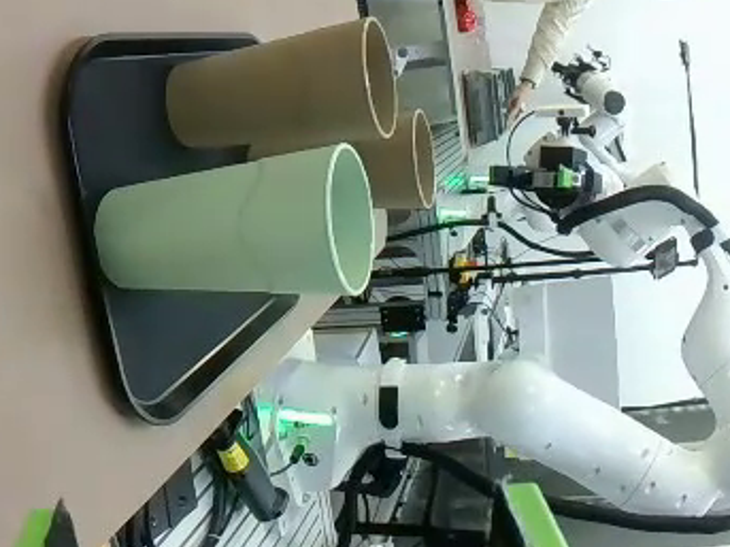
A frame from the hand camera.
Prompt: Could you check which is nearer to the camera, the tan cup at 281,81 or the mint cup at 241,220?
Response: the mint cup

